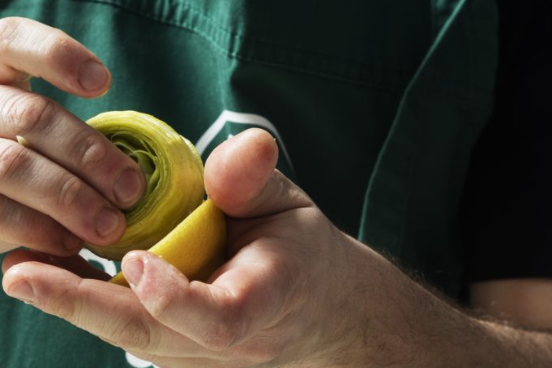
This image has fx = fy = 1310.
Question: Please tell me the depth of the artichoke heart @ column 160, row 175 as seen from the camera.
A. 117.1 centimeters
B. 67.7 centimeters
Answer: B

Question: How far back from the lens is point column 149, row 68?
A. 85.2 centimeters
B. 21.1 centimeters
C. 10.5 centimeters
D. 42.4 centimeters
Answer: A

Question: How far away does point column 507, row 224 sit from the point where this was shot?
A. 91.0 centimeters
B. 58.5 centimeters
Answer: A

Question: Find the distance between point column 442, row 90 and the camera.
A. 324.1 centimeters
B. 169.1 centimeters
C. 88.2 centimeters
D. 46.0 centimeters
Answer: C

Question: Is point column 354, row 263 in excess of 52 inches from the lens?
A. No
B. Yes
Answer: A

